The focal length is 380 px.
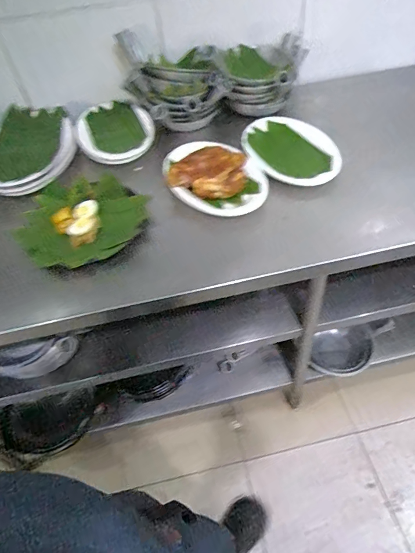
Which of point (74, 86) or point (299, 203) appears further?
point (74, 86)

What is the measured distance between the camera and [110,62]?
4.003 ft

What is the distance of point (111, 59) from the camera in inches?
47.27

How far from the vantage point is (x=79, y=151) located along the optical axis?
3.306 ft

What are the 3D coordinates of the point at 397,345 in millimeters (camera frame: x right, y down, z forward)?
(643, 230, 1300)

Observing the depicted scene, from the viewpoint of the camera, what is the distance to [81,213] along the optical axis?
83.2 cm

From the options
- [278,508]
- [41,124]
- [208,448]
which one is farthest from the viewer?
[208,448]

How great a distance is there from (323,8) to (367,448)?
144.8cm

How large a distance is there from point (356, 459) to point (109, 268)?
112.8cm

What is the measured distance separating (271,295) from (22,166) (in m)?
0.80

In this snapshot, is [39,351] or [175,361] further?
[175,361]

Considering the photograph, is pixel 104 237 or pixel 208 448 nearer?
pixel 104 237

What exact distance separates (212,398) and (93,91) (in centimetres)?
117.0

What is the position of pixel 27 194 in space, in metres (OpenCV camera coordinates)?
(-0.440, -0.202, 0.930)

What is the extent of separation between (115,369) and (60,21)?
954 mm

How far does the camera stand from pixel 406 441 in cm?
138.4

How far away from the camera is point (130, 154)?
97.4 cm

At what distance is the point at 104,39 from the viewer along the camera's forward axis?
1096mm

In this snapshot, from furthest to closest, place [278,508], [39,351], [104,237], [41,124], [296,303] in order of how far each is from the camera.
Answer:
[278,508]
[41,124]
[296,303]
[39,351]
[104,237]

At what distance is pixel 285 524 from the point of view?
4.102ft

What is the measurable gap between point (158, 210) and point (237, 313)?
1.203 feet

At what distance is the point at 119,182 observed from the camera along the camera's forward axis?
0.92 m

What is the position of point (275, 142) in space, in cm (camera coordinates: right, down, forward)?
(18.8, -37.2, 102.8)
